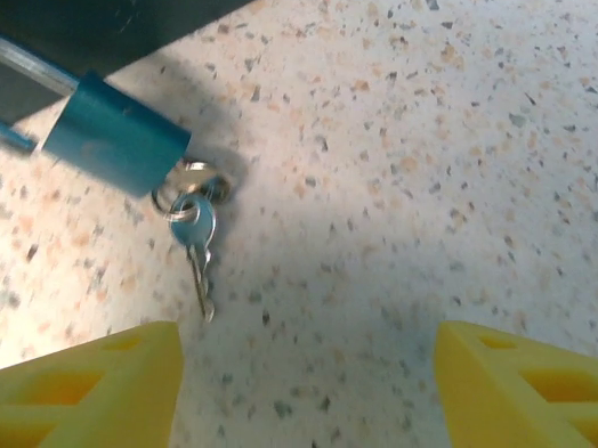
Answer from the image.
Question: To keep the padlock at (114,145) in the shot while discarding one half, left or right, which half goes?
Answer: right

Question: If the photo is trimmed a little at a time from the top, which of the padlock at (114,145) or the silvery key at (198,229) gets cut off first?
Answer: the padlock

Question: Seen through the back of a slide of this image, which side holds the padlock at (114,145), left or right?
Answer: right

